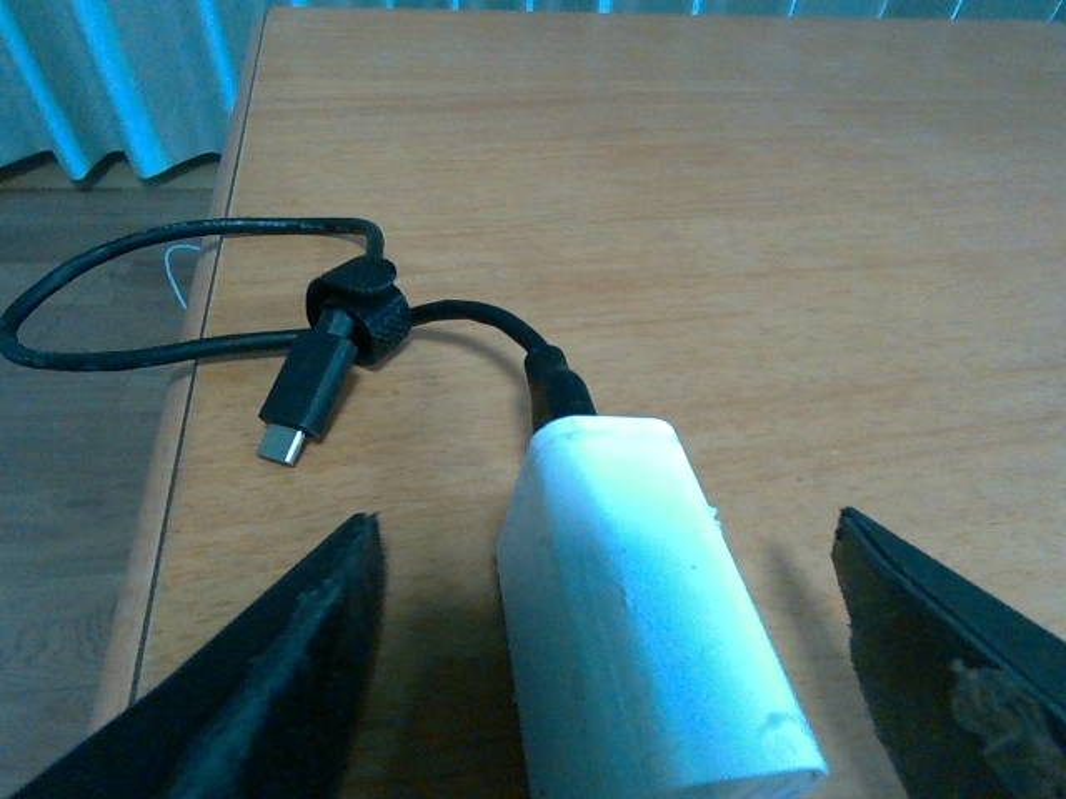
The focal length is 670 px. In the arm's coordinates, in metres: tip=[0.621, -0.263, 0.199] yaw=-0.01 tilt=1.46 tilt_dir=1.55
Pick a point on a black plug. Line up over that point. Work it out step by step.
Black plug: at (303, 401)
Going straight down, the gripper lands at: (599, 529)
Gap right in the image ≈ -0.053 m
Gap up in the image ≈ 0.032 m
Image right, in the arm's axes = (cos(yaw), sin(yaw)) = (cos(-0.01), sin(-0.01)) = (1.000, -0.010)
Image up, in the arm's axes = (-sin(yaw), cos(yaw)) = (0.010, 1.000)
Move = gap right * image right + gap up * image up = -0.053 * (1.000, -0.010) + 0.032 * (0.010, 1.000) = (-0.053, 0.033) m
Goal = tip + move = (0.621, -0.263) + (-0.053, 0.033) = (0.568, -0.230) m
Distance to move = sqrt((-0.053)^2 + 0.033^2) = 0.062 m
Lined up already (within 0.02 m)? 0.062 >= 0.02, so no
